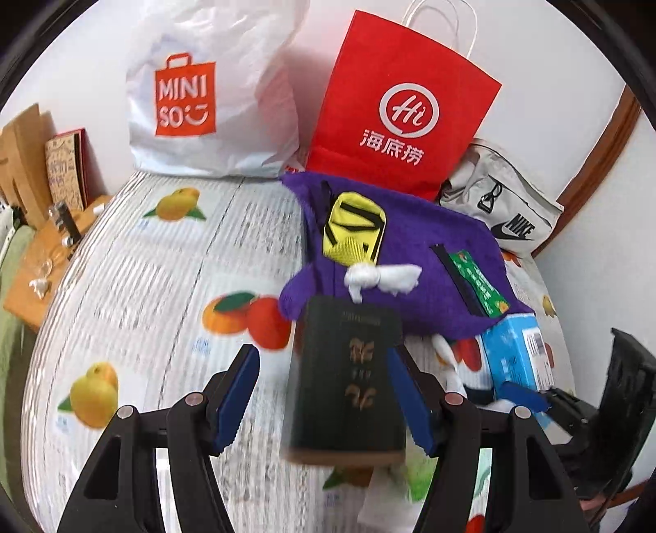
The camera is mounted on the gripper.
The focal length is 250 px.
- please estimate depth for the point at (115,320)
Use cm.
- Close to 17.5 centimetres.
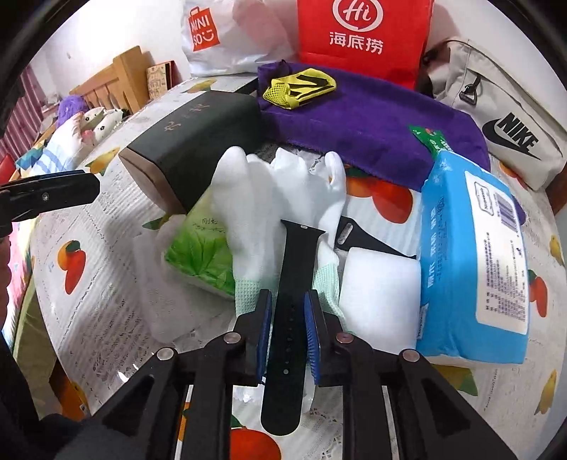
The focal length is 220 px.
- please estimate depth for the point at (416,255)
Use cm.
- Close to 15.6 centimetres.
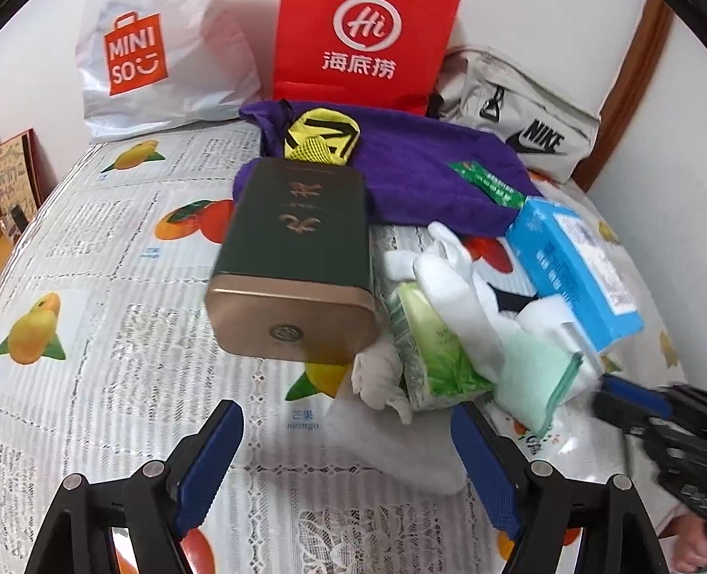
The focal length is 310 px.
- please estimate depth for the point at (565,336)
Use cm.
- Close to 19.8 centimetres.
